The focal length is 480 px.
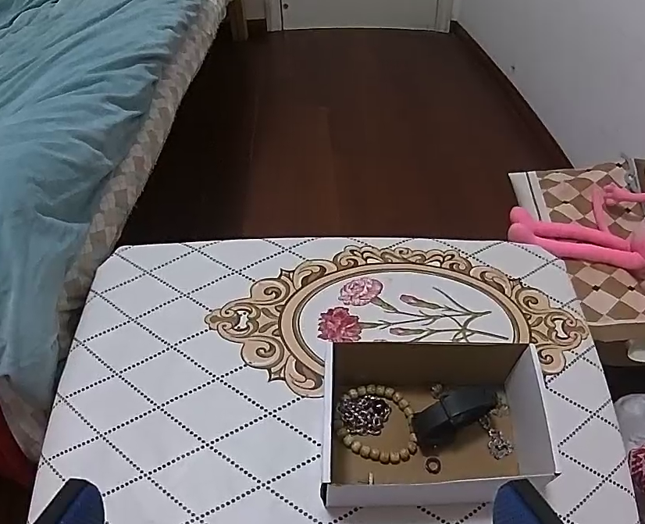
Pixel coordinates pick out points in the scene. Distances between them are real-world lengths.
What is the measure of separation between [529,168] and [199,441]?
140.9 cm

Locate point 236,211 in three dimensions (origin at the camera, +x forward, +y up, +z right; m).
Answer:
(1.281, 0.140, -0.228)

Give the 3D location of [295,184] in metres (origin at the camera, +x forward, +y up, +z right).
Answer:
(1.358, 0.222, -0.075)

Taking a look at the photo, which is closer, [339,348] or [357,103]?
[339,348]

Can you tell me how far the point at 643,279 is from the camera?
0.83 m

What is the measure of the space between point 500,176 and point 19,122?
4.267 feet

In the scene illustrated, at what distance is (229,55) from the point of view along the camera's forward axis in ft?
6.78

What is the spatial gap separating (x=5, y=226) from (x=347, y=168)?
110.0 centimetres

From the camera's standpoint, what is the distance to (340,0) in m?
2.17

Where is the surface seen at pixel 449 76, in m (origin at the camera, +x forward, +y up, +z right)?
(1.914, 0.814, 0.544)

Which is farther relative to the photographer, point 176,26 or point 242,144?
point 242,144

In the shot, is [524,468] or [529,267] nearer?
[524,468]

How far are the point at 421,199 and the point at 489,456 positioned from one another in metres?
1.01

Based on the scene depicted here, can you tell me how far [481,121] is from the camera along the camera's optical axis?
1644mm

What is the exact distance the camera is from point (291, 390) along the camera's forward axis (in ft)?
1.40

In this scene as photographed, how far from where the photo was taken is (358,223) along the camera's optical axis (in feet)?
4.08

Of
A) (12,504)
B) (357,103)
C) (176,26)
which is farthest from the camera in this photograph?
(357,103)

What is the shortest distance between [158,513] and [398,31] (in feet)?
8.14

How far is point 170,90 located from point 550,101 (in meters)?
1.21

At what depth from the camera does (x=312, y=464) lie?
37.8cm

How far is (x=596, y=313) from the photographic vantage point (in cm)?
77.7

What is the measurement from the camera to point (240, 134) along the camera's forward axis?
5.094 feet

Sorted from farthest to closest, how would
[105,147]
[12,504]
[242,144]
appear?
[242,144] → [12,504] → [105,147]
